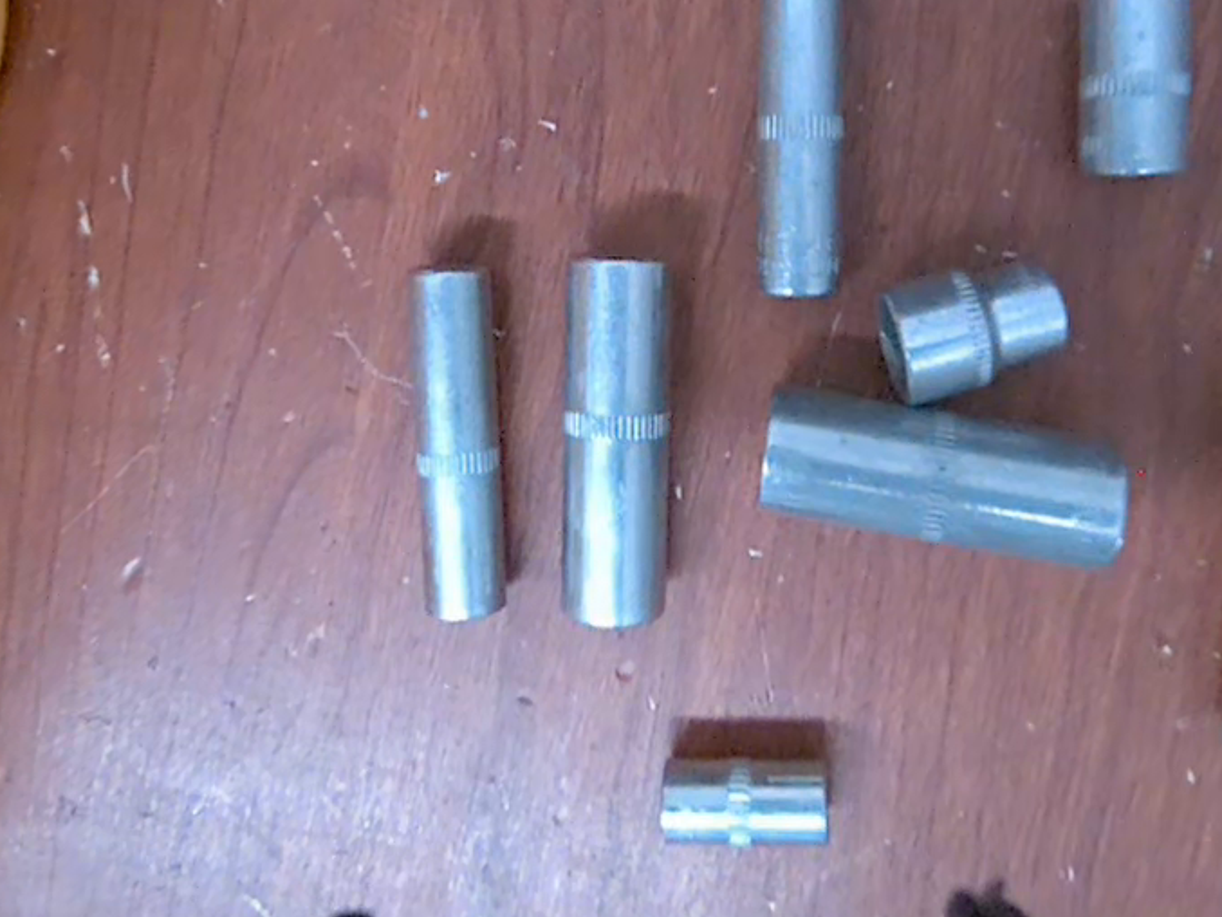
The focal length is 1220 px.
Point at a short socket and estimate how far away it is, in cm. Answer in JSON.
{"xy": [964, 325], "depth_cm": 15.7}
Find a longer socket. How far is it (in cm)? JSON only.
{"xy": [916, 475], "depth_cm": 15.8}
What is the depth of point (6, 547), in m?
0.186
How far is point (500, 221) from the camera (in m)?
0.177
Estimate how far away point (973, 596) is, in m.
0.173
